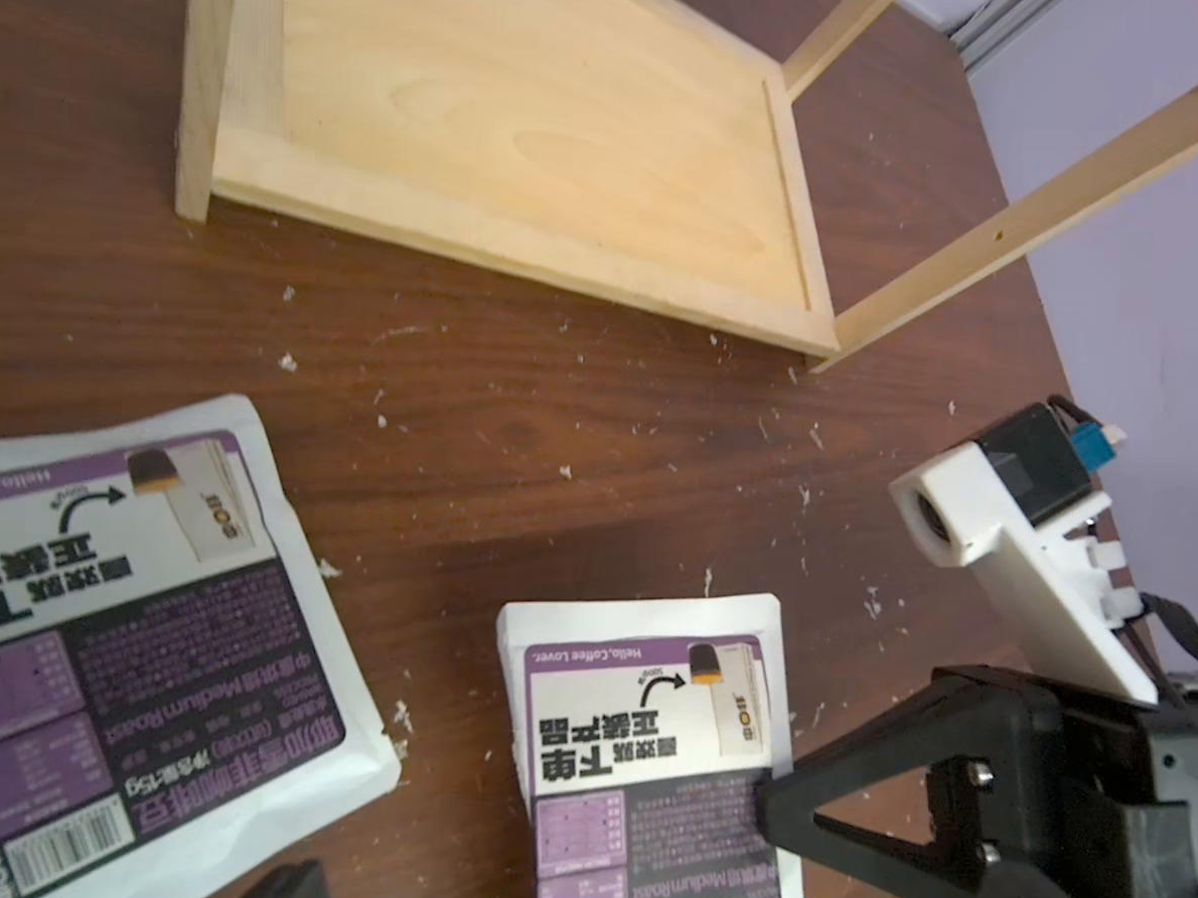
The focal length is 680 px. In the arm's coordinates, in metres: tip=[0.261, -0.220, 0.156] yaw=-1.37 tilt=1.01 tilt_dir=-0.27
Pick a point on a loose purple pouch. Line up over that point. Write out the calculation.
Loose purple pouch: at (88, 675)
Spot straight below the gripper: (359, 815)
Gap right in the image ≈ -0.073 m
Gap up in the image ≈ 0.033 m
Image right, in the arm's axes = (cos(yaw), sin(yaw)) = (cos(-1.37), sin(-1.37)) = (0.199, -0.980)
Image up, in the arm's axes = (-sin(yaw), cos(yaw)) = (0.980, 0.199)
Move = gap right × image right + gap up × image up = -0.073 × (0.199, -0.980) + 0.033 × (0.980, 0.199) = (0.018, 0.078) m
New position = tip + move = (0.261, -0.220) + (0.018, 0.078) = (0.279, -0.142) m
Length of the move = √(0.018² + 0.078²) = 0.080 m
Lined up before the move (within 0.02 m)? 0.080 ≥ 0.02, so no
